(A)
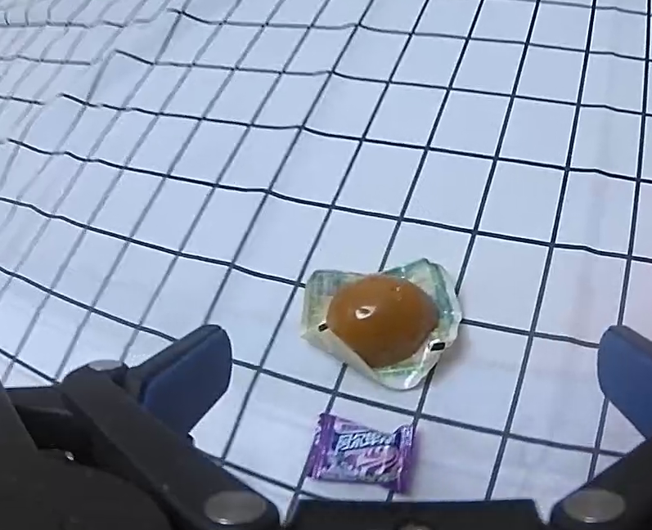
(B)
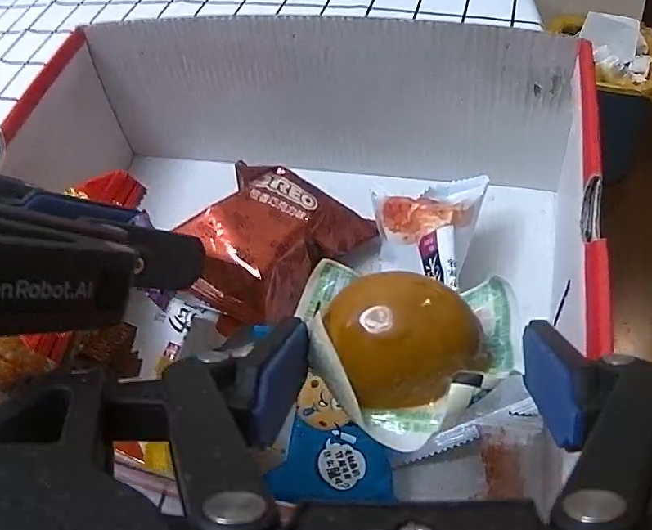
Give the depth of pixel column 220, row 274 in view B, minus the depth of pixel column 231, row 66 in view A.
-0.13 meters
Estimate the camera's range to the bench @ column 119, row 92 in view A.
0.41 meters
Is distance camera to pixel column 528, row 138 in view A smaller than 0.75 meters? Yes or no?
yes
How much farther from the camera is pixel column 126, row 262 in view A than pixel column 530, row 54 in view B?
0.08 meters
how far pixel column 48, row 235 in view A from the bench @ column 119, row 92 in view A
0.12 meters
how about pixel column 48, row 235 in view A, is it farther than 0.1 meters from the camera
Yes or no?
yes
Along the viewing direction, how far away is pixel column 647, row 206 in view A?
0.26 meters
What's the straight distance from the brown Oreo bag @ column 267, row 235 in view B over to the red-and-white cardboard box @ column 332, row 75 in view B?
0.09 meters
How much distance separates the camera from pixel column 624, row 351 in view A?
0.11 meters
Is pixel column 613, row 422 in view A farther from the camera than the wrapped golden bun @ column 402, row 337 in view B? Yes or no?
yes
